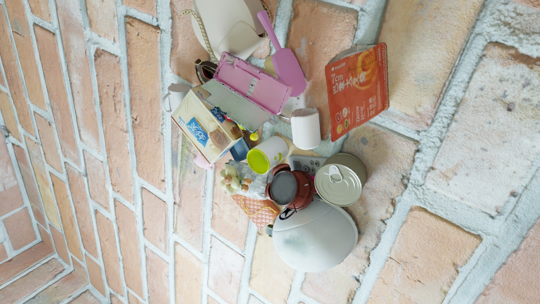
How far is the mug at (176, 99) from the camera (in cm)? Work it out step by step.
Endpoints: (183, 83), (163, 110)
Physical size ≈ 11.4 cm
Size in the image = √((183 - 163)² + (110 - 83)²) = 34 px
Focal length ≈ 390 px
Distance = focal length × physical size / size in the image = 390 × 11.4 / 34 = 130.8 cm
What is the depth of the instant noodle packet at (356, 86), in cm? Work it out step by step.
Endpoints: (384, 43), (332, 141)
Physical size ≈ 24.3 cm
Size in the image = √((384 - 332)² + (141 - 43)²) = 111 px
Distance = focal length × physical size / size in the image = 390 × 24.3 / 111 = 85.4 cm
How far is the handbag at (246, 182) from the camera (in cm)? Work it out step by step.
Endpoints: (220, 171), (271, 181)
Physical size ≈ 16.5 cm
Size in the image = √((271 - 220)² + (181 - 171)²) = 52 px
Distance = focal length × physical size / size in the image = 390 × 16.5 / 52 = 123.8 cm
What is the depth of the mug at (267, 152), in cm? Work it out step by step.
Endpoints: (250, 167), (286, 143)
Physical size ≈ 13.0 cm
Size in the image = √((286 - 250)² + (167 - 143)²) = 43 px
Distance = focal length × physical size / size in the image = 390 × 13.0 / 43 = 117.9 cm
